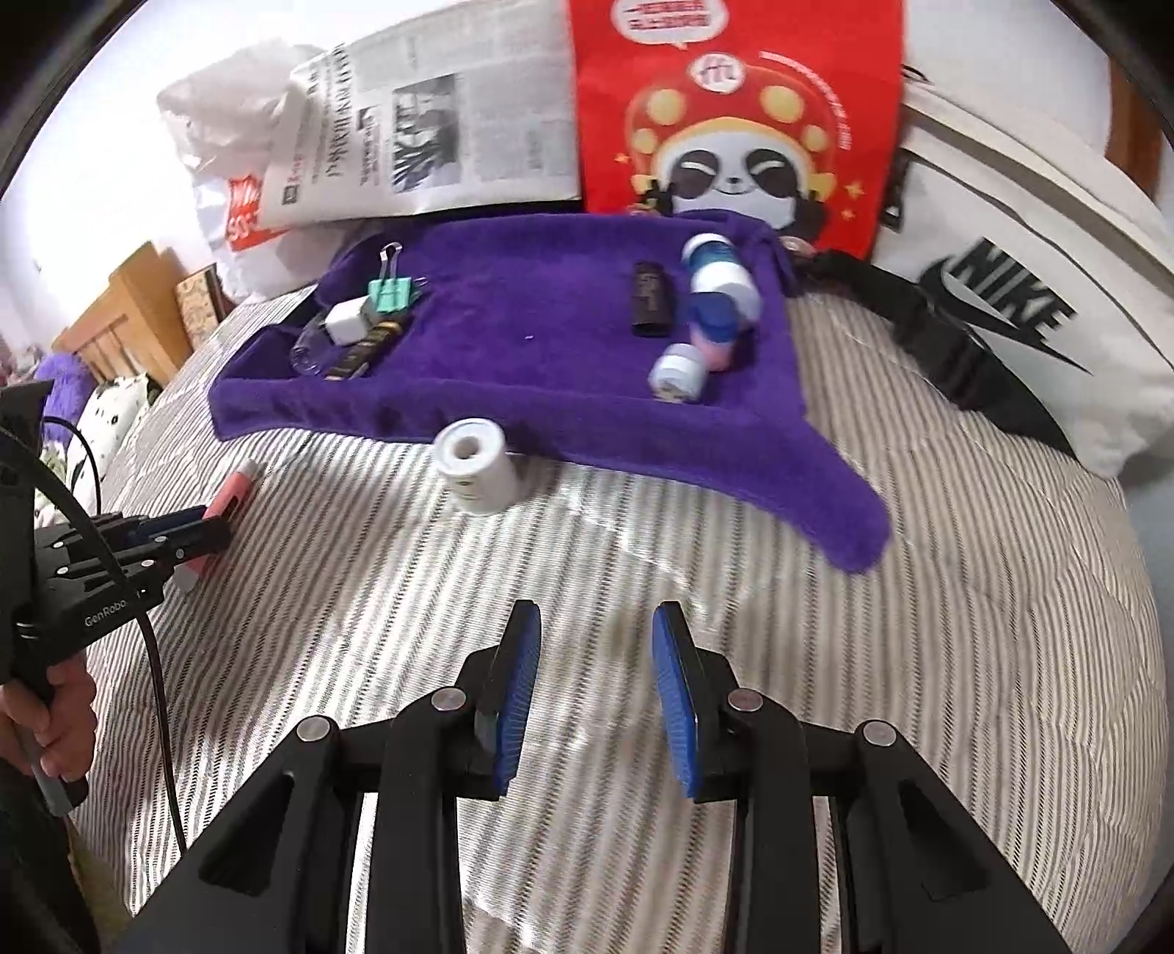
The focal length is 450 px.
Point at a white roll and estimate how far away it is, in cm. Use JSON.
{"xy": [470, 459], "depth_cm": 16.7}
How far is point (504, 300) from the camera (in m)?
0.28
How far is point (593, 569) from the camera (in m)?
0.17
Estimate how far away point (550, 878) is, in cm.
10.5
